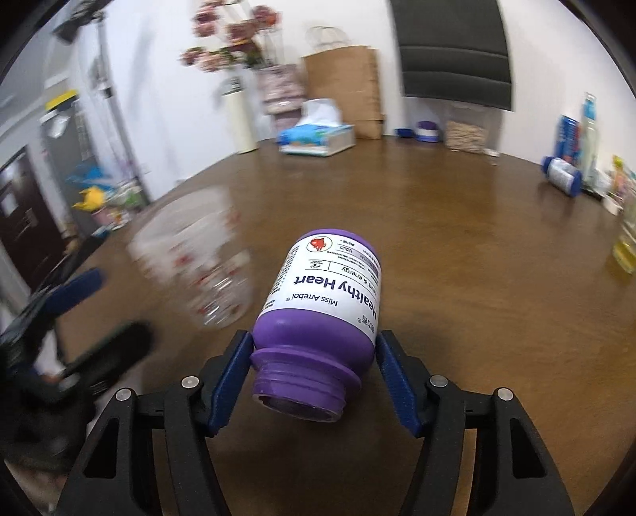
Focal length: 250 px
[request] Estimate the distance between the camera and the purple bottle near (322, 314).
[A] 297mm [B] 99mm [C] 206mm [D] 143mm
[reply] [B] 99mm
[request] Find the distance between point (366, 297) and the camera.
[A] 178mm [B] 421mm [C] 274mm [D] 116mm
[reply] [D] 116mm
[request] Estimate how far point (316, 180) lies from the brown table near (477, 278) in the physical scene.
[A] 143mm [B] 283mm
[reply] [B] 283mm
[request] what is distance of point (202, 129) to the camera
[A] 233mm [B] 449mm [C] 867mm [D] 1674mm
[reply] [C] 867mm
